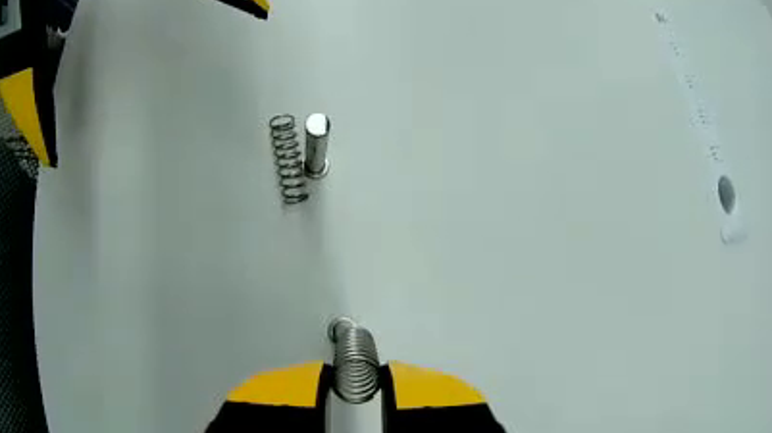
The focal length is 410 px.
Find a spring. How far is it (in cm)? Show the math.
Position in the image: (283, 139)
Endpoints: (281, 117), (296, 202)
Size in the image = √((296 - 281)² + (202 - 117)²) = 86 px
True size ≈ 5.3 cm
Depth = focal length · true size / size in the image = 410 · 5.3 / 86 = 25.3 cm
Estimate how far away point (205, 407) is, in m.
0.19
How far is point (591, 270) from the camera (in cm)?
24.4
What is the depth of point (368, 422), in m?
0.20
